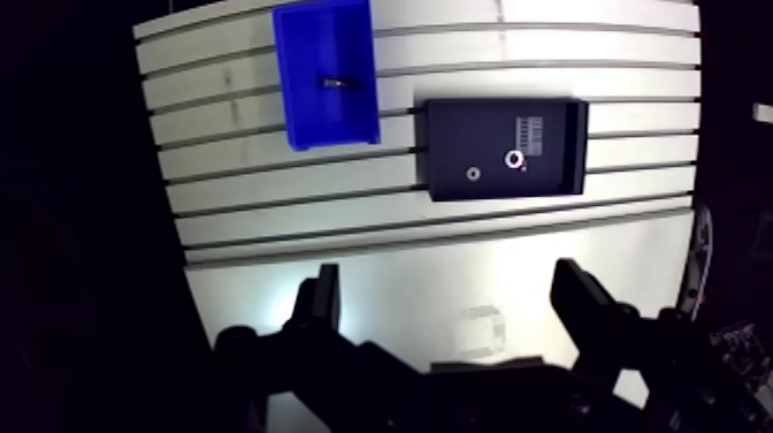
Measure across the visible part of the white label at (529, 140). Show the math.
True size ≈ 5.1 cm
Edge pixels: (529, 116), (529, 156)
Size in pixels = 156 − 116 = 40 px
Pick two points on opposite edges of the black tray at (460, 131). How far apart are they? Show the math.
True size ≈ 13.2 cm
Edge pixels: (501, 97), (503, 199)
Size in pixels = √((503 − 501)² + (199 − 97)²) = 102 px
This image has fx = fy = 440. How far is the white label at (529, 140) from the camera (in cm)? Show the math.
Distance from the camera = focal length × true size / size in pixels = 440 × 5.1 / 40 = 56.1 cm
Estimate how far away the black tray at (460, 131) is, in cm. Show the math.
Distance from the camera = focal length × true size / size in pixels = 440 × 13.2 / 102 = 56.9 cm
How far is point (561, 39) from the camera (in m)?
0.49
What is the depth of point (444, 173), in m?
0.56
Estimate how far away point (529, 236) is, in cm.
58.5
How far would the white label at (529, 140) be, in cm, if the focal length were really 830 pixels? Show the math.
Distance from the camera = focal length × true size / size in pixels = 830 × 5.1 / 40 = 105.8 cm
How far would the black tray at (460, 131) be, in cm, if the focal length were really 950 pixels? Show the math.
Distance from the camera = focal length × true size / size in pixels = 950 × 13.2 / 102 = 122.9 cm
